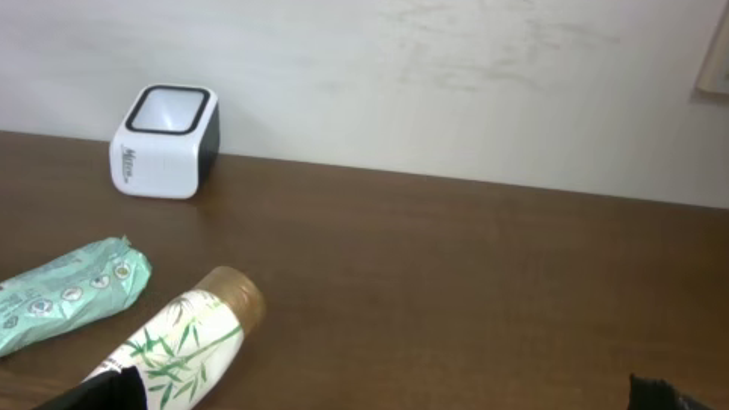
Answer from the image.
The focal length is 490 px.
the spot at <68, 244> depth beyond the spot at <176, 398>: 6.6 inches
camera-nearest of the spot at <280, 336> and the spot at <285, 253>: the spot at <280, 336>
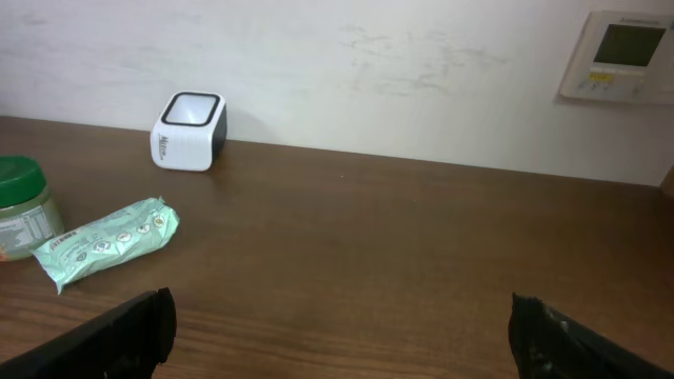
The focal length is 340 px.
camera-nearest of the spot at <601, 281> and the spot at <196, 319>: the spot at <196, 319>
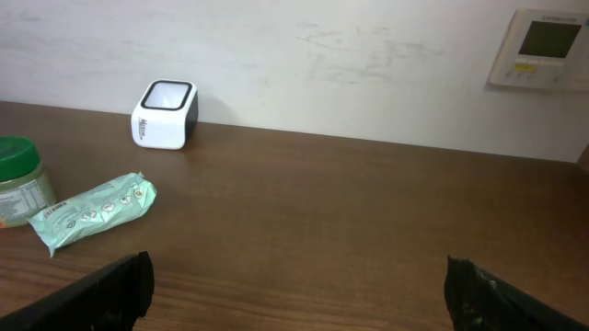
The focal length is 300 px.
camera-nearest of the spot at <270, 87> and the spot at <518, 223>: the spot at <518, 223>
